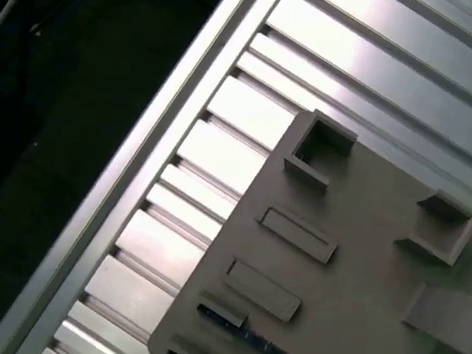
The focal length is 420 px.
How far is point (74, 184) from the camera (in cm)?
105.7
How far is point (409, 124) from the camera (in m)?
0.31
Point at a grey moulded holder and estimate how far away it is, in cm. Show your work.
Location: (444, 227)
Endpoints: (426, 251), (455, 200)
Size in the image = √((455 − 426)² + (251 − 200)²) = 59 px
Actual size ≈ 3.8 cm
Depth = focal length × actual size ÷ size in the image = 420 × 3.8 ÷ 59 = 27.1 cm
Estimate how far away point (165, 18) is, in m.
1.08
